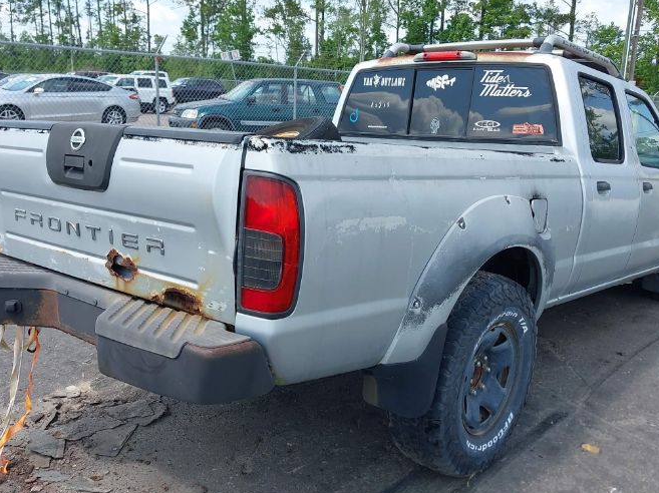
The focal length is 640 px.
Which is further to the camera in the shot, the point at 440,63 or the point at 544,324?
the point at 544,324

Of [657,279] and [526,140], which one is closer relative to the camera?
[526,140]

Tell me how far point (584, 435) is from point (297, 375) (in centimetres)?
182

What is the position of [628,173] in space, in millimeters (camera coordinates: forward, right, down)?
(4022, 1891, -460)

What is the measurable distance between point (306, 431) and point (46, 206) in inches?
62.6

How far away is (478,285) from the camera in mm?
2737

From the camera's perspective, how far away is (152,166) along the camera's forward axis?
87.6 inches

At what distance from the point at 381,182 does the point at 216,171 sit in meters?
0.56

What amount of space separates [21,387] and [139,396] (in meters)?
0.65

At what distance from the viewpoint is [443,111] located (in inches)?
161

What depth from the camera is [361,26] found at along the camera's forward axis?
131ft

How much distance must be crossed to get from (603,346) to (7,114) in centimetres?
1362

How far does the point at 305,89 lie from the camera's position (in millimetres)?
12476

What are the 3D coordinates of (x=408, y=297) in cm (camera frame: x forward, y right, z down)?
(236, 29, 19)

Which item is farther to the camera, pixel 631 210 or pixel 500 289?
pixel 631 210

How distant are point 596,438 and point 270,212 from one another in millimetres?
2205

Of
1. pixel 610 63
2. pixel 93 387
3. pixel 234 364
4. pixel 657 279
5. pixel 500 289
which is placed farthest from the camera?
pixel 657 279

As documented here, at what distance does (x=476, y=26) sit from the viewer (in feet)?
126

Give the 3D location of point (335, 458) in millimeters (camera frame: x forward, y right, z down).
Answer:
(2938, 28, 972)

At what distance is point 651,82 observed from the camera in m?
30.9

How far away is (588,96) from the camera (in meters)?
3.86

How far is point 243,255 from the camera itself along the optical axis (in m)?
2.03

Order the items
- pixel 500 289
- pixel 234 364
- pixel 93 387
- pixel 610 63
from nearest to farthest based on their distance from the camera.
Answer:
1. pixel 234 364
2. pixel 500 289
3. pixel 93 387
4. pixel 610 63
